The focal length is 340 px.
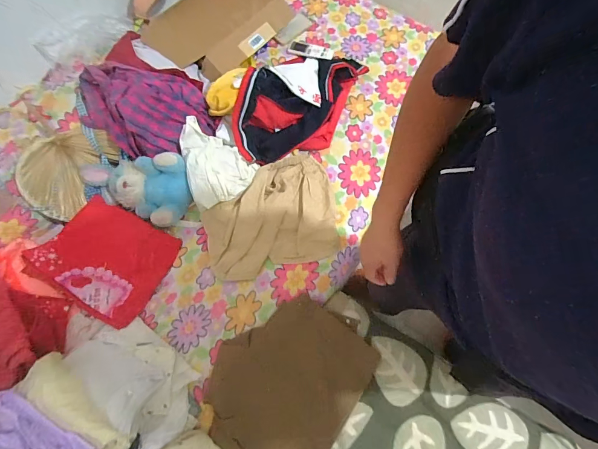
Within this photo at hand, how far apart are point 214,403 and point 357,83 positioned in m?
1.023

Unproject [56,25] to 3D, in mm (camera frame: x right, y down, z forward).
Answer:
(-761, -626, 1059)

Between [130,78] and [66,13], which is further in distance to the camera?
[66,13]

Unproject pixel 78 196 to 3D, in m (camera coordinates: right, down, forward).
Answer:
(-0.640, -0.080, 0.979)

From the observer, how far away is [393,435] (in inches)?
30.80

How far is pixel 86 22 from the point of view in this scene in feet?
3.594

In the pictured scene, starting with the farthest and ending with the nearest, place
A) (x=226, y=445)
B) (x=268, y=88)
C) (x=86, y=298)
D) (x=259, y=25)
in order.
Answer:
(x=259, y=25), (x=268, y=88), (x=86, y=298), (x=226, y=445)

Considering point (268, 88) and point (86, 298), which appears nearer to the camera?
point (86, 298)

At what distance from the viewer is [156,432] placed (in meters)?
0.758

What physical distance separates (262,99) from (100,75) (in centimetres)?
46.8

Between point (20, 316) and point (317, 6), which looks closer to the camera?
point (20, 316)

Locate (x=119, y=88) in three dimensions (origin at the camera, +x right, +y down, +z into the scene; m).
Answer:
(-0.501, -0.379, 0.940)

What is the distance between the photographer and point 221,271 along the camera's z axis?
3.044ft

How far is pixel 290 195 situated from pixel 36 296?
0.705m

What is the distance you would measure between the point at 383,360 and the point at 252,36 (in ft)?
3.433

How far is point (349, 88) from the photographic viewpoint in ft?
3.635

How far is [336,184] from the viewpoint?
1001 mm

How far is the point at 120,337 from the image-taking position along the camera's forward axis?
2.756 ft

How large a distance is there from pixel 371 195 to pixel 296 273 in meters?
0.317

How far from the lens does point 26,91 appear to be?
104.2 cm

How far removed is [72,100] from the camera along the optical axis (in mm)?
1030

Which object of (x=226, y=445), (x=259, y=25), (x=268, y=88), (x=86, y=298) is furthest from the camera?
(x=259, y=25)

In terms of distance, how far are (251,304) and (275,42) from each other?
89.8cm
